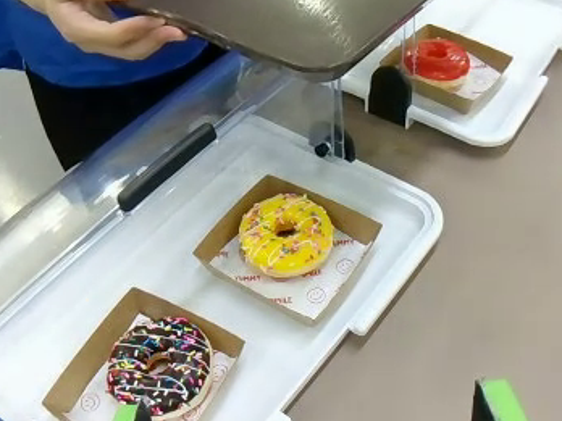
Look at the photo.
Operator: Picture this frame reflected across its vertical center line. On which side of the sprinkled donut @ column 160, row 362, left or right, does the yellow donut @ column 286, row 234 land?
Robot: left
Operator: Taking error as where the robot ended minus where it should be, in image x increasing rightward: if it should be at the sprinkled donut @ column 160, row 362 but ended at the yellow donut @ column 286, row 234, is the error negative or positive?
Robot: positive
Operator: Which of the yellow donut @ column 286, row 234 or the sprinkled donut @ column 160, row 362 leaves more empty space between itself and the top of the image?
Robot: the sprinkled donut
